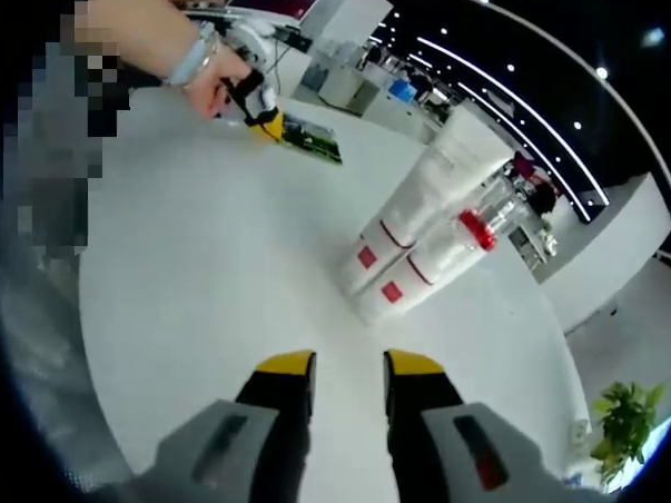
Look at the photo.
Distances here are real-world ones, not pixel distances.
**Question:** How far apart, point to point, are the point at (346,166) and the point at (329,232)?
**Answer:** 18.3 centimeters

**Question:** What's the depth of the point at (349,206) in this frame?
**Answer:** 32.2 centimeters

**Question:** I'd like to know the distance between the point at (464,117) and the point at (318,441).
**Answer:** 26.5 centimeters

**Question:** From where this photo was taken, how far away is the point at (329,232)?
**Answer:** 26.9 centimeters

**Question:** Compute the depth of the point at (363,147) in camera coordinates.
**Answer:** 50.7 centimeters

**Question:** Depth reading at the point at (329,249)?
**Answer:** 25.1 centimeters

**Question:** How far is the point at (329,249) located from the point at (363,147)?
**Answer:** 35.9 centimeters

